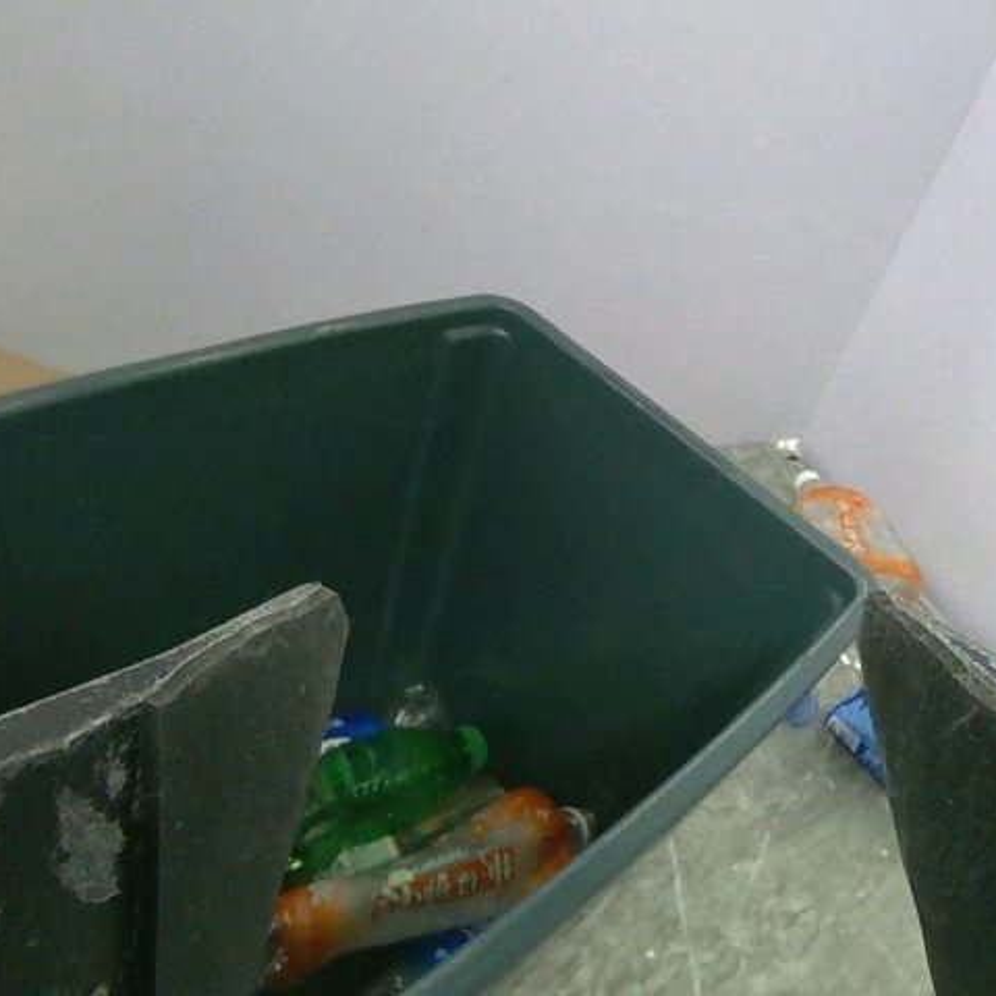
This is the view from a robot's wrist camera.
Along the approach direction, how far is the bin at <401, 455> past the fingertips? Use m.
0.256m more.
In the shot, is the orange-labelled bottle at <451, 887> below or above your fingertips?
The orange-labelled bottle at <451, 887> appears below the fingertips in the shot.
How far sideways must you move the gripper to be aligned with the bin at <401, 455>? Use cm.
About 12.7cm to the left, I think.
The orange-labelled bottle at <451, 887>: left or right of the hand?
I'm going with left.
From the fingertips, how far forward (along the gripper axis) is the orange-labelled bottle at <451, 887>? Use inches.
Approx. 2.4in.
